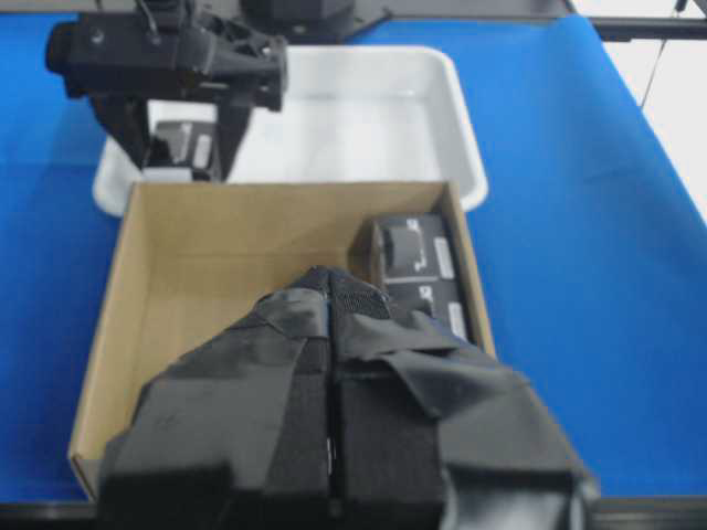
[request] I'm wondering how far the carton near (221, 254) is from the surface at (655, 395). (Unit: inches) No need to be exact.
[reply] Looks like 12 in.
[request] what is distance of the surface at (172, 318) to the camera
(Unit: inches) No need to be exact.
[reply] Somewhere near 19 in.
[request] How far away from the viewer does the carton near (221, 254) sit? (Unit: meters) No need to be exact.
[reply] It's 0.53 m away.
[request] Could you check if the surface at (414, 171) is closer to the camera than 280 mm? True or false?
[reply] False
